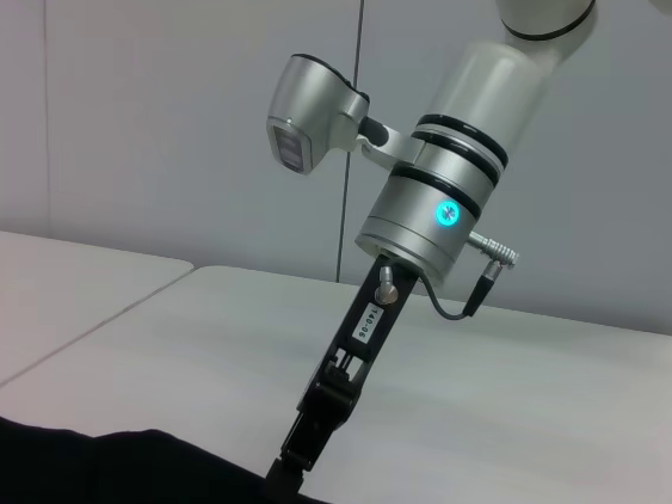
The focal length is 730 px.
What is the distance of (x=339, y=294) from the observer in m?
0.804

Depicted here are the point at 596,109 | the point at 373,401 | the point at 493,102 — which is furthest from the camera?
the point at 596,109

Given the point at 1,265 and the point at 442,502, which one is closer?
the point at 442,502

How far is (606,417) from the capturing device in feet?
1.867

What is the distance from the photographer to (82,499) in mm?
403

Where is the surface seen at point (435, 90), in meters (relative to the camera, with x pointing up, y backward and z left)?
(0.170, -0.767, -0.104)

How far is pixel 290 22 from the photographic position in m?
0.777

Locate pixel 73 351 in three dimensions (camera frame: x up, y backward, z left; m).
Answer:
(-0.081, -0.596, 0.214)

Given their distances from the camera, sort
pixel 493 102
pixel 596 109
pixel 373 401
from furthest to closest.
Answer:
pixel 596 109 → pixel 373 401 → pixel 493 102

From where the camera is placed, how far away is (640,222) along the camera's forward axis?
755mm

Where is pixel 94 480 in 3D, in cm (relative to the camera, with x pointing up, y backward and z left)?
(-13.1, -41.9, 13.8)

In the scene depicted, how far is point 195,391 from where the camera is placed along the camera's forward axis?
0.546 meters

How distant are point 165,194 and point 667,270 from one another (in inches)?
22.16

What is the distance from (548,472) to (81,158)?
643 millimetres

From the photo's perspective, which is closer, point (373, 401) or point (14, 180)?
point (373, 401)

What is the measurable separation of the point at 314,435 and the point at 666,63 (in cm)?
54.0

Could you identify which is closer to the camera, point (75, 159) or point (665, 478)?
point (665, 478)

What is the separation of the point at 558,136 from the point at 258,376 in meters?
0.399

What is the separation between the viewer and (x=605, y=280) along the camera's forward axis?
0.779 meters

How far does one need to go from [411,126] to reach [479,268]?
0.575 feet

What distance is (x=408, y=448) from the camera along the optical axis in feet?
1.625

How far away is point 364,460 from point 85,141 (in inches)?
22.33

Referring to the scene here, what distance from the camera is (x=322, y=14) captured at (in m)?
0.768
